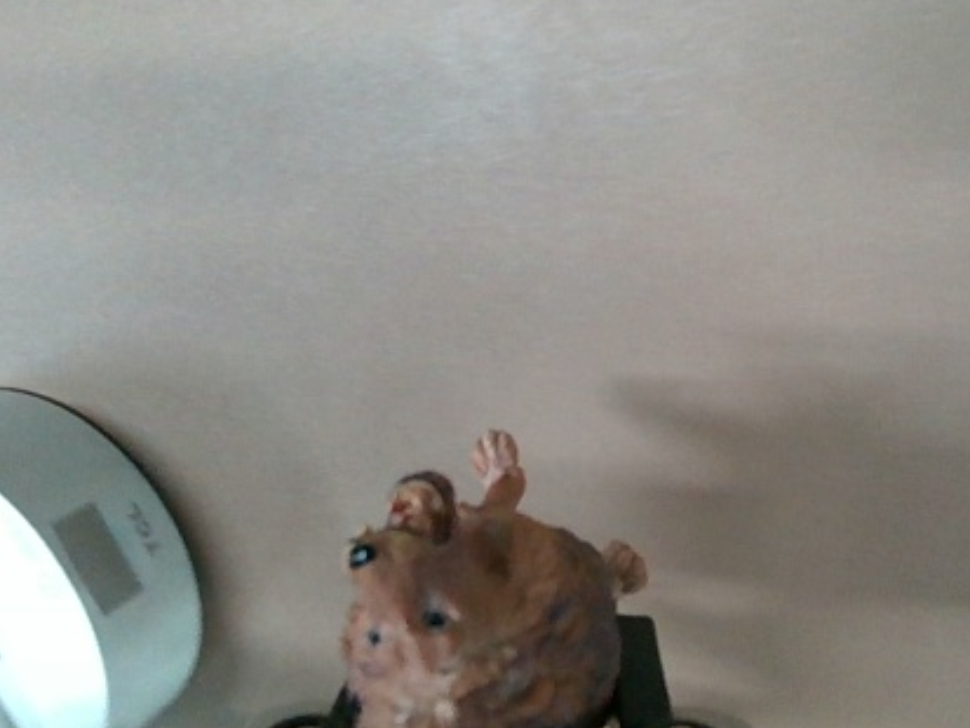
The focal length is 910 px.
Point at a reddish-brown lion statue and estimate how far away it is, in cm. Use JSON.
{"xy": [482, 644], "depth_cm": 10.6}
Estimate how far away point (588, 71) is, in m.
0.186
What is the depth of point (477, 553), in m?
0.113
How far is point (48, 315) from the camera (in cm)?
25.2
